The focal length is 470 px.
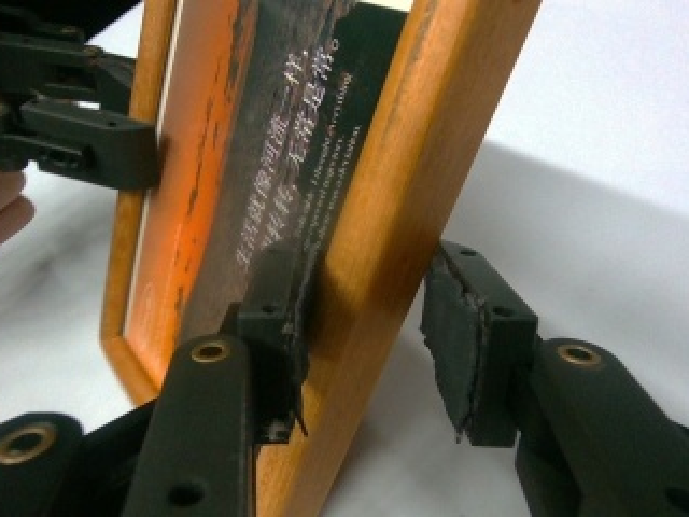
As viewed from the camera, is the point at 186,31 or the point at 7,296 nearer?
the point at 186,31

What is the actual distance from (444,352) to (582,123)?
16.7 cm

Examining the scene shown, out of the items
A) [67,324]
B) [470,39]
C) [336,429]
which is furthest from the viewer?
[67,324]

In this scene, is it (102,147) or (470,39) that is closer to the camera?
(470,39)

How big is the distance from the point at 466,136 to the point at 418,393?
0.356 feet

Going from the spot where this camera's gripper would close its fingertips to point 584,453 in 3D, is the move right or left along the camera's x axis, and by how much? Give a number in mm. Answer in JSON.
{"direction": "right", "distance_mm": 24}

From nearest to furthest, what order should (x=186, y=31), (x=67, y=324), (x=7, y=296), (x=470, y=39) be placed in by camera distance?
(x=470, y=39), (x=186, y=31), (x=67, y=324), (x=7, y=296)

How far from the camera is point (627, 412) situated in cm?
5.7

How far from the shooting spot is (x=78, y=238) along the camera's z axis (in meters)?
0.273

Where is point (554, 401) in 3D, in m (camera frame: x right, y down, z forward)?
(0.027, 0.019, 0.062)

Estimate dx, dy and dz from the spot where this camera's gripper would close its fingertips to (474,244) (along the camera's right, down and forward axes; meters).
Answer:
(0.049, -0.012, 0.078)

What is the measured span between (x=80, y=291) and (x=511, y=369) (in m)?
0.240

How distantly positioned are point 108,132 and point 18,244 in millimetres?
203

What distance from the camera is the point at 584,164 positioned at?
19.7 cm

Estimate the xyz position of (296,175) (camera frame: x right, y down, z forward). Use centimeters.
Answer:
(-1.0, -1.7, 9.5)

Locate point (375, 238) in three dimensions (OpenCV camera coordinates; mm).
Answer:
(5, -3, 79)

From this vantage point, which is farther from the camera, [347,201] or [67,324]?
[67,324]

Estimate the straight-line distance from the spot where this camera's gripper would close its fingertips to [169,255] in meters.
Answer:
0.081

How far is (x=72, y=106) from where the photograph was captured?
0.147 m

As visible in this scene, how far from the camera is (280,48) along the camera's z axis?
9.6 centimetres

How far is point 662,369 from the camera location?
14.7cm

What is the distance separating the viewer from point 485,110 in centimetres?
8.0

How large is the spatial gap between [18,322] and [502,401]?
0.266 metres

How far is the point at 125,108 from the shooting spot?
183mm

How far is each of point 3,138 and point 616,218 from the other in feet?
0.697

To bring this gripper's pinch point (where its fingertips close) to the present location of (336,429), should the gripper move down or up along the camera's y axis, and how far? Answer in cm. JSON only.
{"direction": "down", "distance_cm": 3.0}

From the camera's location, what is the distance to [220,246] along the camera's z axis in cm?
12.7
